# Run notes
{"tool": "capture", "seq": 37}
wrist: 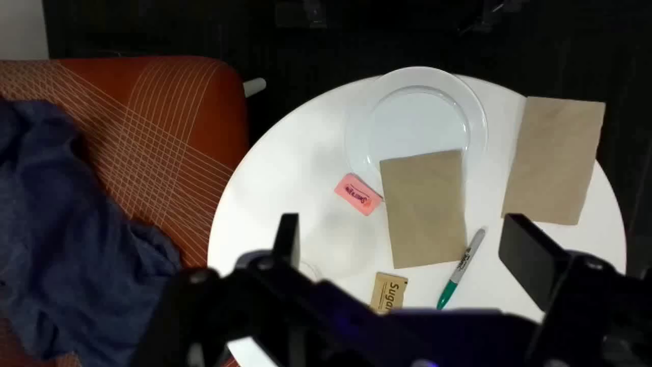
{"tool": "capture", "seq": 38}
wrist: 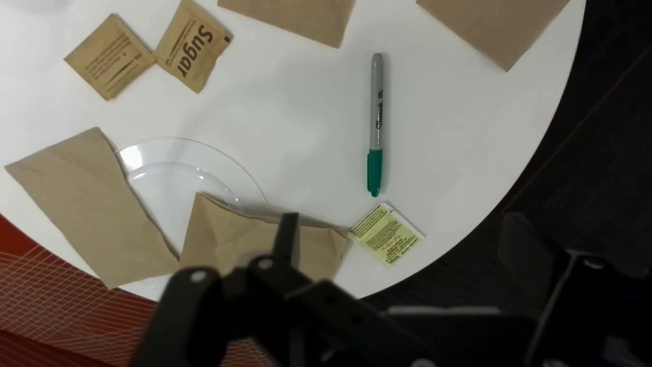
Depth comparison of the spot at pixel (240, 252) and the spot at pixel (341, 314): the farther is the spot at pixel (240, 252).
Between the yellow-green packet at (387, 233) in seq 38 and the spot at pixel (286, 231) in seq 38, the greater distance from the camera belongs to the yellow-green packet at (387, 233) in seq 38.
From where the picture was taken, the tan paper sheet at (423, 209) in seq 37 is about 51.6 centimeters away.
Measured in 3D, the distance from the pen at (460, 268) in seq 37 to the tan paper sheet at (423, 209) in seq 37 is 10.5 centimeters.
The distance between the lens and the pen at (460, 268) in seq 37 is 53.1 centimeters.
